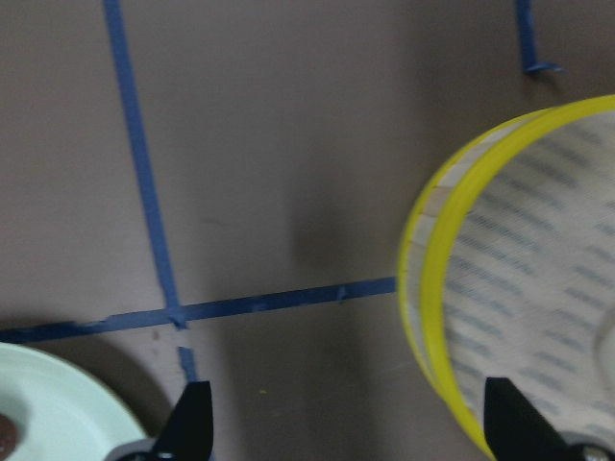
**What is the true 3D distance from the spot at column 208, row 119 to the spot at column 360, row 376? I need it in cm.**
19.1 cm

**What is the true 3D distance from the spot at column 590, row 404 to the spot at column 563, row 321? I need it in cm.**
5.4 cm

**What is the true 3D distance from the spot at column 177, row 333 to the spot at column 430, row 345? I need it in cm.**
15.8 cm

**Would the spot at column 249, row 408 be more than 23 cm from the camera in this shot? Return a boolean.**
true

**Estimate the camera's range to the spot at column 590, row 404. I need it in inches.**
10.3 in

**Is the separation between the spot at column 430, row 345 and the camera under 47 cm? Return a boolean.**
true

